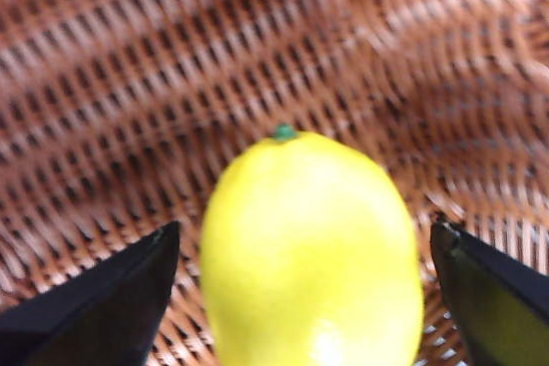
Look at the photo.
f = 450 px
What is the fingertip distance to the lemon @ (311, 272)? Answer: 3.0 cm
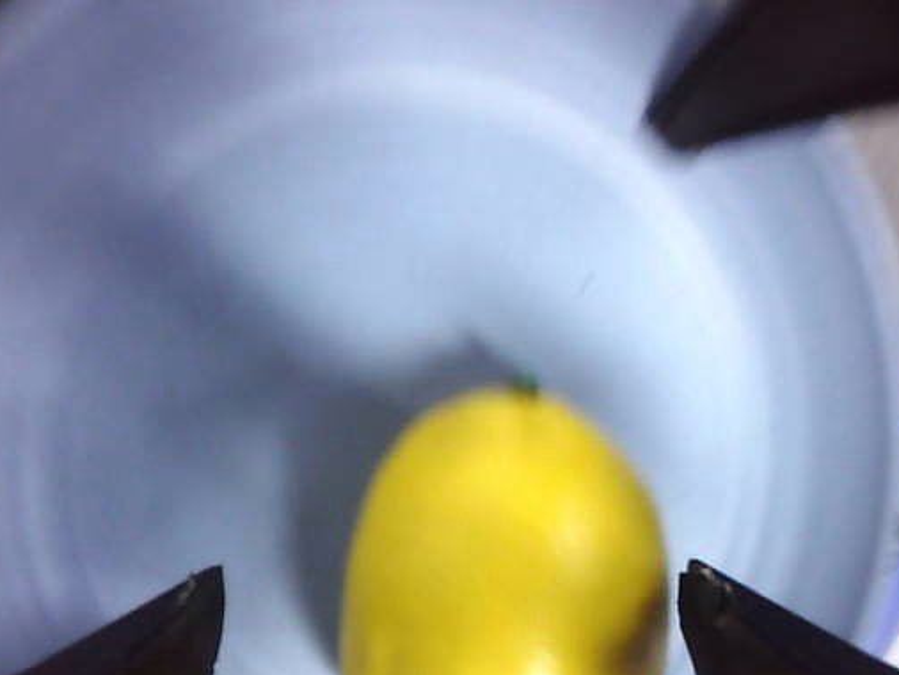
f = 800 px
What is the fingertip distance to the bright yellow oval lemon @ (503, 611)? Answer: 1.3 cm
